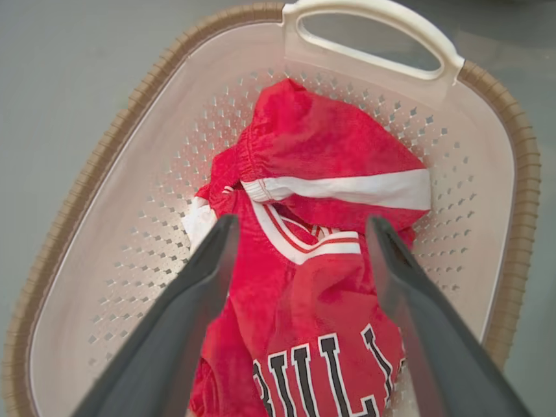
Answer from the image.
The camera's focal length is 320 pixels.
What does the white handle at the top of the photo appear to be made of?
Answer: Smooth, hard plastic
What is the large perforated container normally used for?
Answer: It is normally used for holding or carrying laundry.
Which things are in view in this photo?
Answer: The photo shows a pale basket with a tan rim, red and white clothing with black lettering inside it, two dark blurred gripper fingers and a grey surface.
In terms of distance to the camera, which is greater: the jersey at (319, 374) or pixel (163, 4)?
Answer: Pixel (163, 4).
